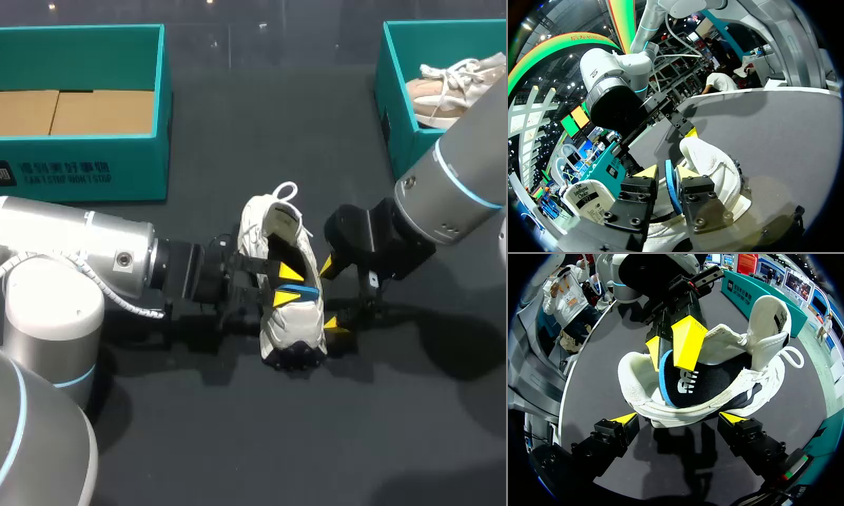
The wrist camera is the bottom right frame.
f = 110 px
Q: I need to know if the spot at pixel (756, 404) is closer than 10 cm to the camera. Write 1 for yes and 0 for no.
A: 0
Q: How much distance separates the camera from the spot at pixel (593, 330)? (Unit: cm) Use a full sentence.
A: Measured from the camera, the spot at pixel (593, 330) is 35.9 cm away.
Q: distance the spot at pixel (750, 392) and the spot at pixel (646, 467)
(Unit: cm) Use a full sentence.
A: The direct distance between the spot at pixel (750, 392) and the spot at pixel (646, 467) works out to 19.8 cm.
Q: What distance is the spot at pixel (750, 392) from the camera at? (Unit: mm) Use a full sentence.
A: The distance between the lens and the spot at pixel (750, 392) is 120 mm.
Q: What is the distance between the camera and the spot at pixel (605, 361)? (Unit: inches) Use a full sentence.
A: The estimated depth of the spot at pixel (605, 361) from the camera is 9.9 in.
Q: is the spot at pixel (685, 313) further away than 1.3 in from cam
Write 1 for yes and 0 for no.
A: 1
